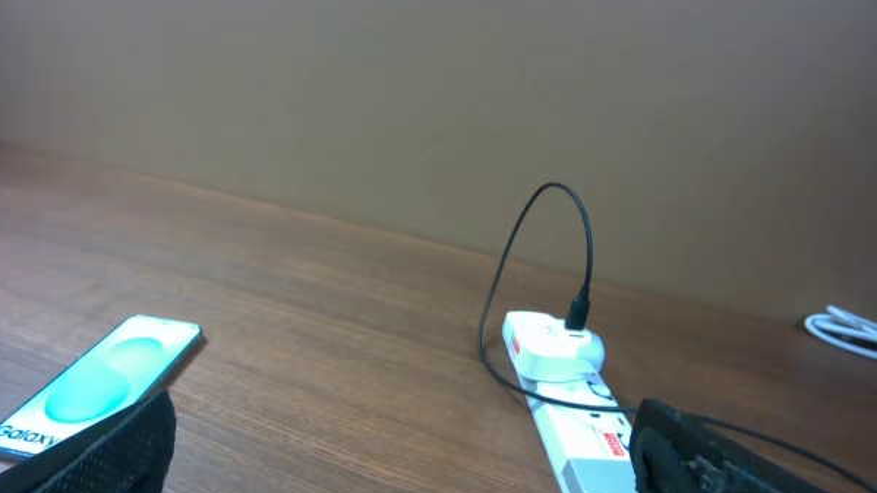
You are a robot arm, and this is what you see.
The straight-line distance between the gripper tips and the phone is 335 millimeters.
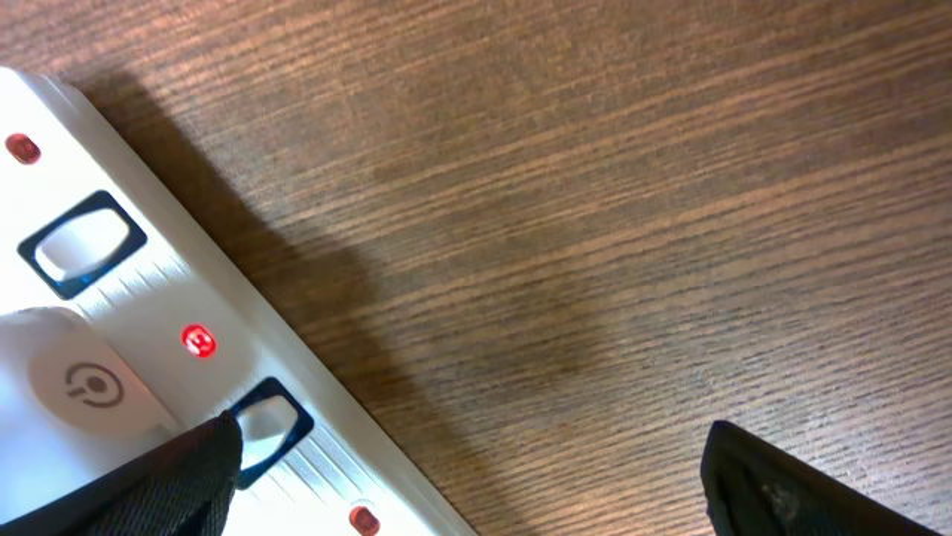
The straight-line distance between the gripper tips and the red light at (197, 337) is 63 millimeters.
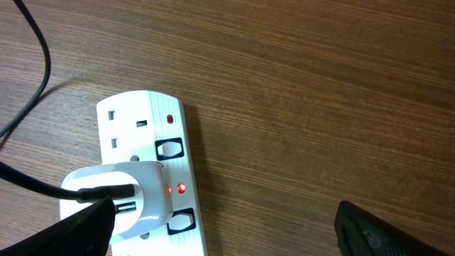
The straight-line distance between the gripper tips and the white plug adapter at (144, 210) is 66 millimeters.
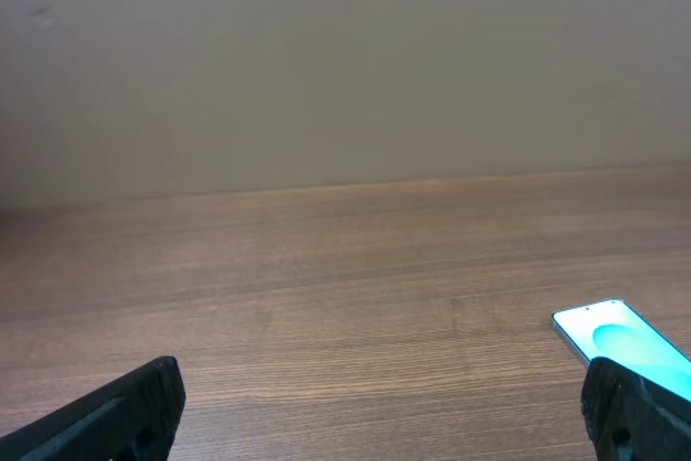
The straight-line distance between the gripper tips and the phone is 295 millimeters.
